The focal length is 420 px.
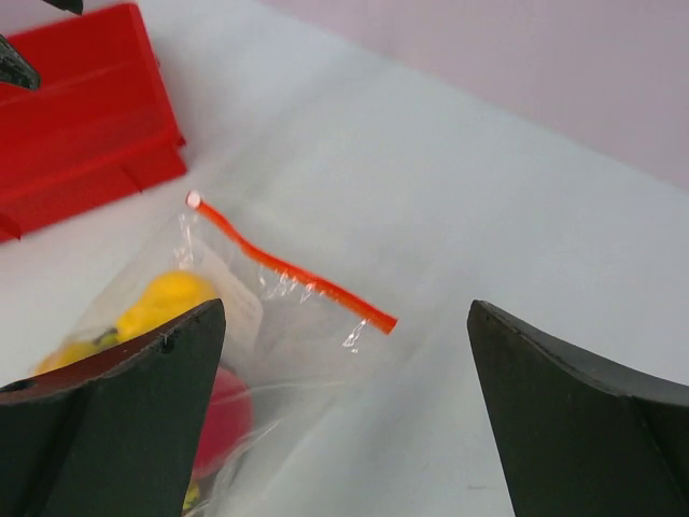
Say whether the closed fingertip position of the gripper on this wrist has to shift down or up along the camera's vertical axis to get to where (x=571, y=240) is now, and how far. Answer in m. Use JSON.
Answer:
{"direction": "up", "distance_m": 0.035}

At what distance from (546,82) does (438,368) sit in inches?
12.33

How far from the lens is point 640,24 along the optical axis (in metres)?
0.357

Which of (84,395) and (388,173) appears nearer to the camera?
(84,395)

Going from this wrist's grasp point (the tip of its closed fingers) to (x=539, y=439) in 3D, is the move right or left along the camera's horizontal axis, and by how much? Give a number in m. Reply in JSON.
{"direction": "right", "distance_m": 0.044}

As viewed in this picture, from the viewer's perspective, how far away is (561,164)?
48.2 centimetres

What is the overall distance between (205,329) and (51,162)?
53.0 centimetres

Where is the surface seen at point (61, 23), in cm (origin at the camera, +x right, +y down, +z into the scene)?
(-37.8, -30.5, 55.9)

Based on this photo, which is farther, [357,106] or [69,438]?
[357,106]

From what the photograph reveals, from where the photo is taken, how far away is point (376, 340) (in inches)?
15.95

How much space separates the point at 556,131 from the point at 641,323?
0.225m

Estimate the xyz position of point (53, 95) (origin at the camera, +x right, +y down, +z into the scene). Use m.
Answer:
(-0.402, -0.219, 0.576)

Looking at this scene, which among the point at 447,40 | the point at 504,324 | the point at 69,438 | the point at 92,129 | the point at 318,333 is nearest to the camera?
the point at 69,438

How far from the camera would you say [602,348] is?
1.271ft

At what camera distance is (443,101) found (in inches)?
21.18

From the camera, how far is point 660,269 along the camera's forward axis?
0.418m

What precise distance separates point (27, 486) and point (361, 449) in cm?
32.8

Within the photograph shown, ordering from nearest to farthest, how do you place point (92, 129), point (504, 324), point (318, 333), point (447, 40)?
1. point (504, 324)
2. point (318, 333)
3. point (447, 40)
4. point (92, 129)

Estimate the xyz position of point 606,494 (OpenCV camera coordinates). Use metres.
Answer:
(0.045, 0.042, 0.076)

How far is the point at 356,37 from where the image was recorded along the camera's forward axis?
0.576 metres

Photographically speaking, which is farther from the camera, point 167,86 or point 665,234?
point 167,86

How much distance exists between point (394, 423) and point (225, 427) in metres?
0.142

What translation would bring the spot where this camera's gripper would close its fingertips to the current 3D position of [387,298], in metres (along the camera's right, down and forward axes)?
(0.035, 0.023, 0.275)

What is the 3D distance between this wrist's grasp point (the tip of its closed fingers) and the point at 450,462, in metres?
0.267

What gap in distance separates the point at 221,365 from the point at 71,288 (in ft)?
0.626

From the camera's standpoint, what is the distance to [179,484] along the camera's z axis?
11.4cm

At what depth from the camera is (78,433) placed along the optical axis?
0.237 feet
